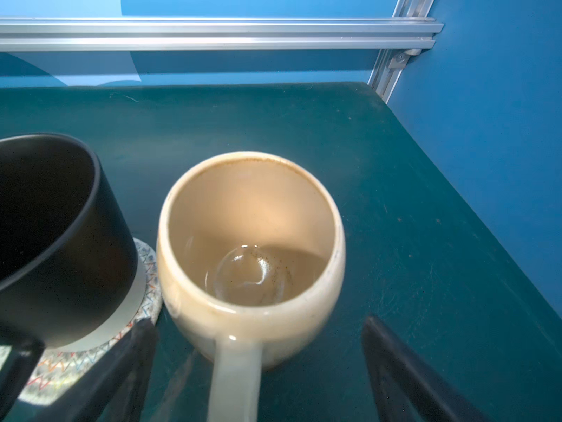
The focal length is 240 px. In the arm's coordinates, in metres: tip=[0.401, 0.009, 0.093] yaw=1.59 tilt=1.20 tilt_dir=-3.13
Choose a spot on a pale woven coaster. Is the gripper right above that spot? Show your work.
Pale woven coaster: pixel (67, 365)
Going straight down, the gripper lands at: (249, 330)
Gap right in the picture ≈ -0.113 m
Gap up in the picture ≈ 0.001 m
Picture right, in the arm's axes = (cos(yaw), sin(yaw)) = (cos(1.59), sin(1.59)) = (-0.019, 1.000)
Picture up, in the arm's axes = (-sin(yaw), cos(yaw)) = (-1.000, -0.019)
Move = gap right × picture right + gap up × picture up = -0.113 × (-0.019, 1.000) + 0.001 × (-1.000, -0.019) = (0.001, -0.113) m
New position = tip + move = (0.401, 0.009) + (0.001, -0.113) = (0.402, -0.104) m
Length of the move = √(0.001² + (-0.113)²) = 0.113 m
Lined up (within 0.02 m)? 0.113 ≥ 0.02, so no
